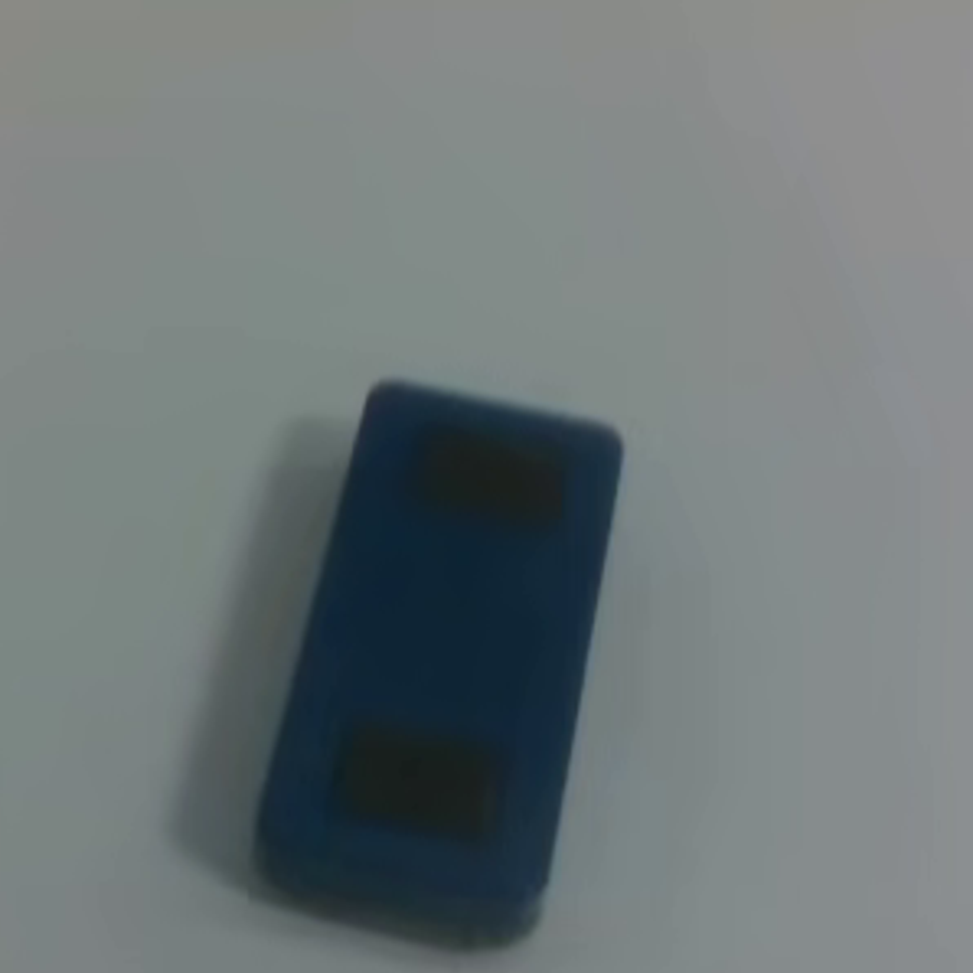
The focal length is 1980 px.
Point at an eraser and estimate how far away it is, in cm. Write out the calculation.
Pixel: (442, 657)
Edge pixels: (385, 928), (496, 404)
Apparent size = √((496 - 385)² + (928 - 404)²) = 536 px
Actual size ≈ 11.0 cm
Distance = focal length × actual size / apparent size = 1980 × 11.0 / 536 = 40.6 cm
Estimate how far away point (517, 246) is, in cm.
45.9
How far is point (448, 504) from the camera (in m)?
0.400
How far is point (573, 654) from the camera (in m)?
0.387
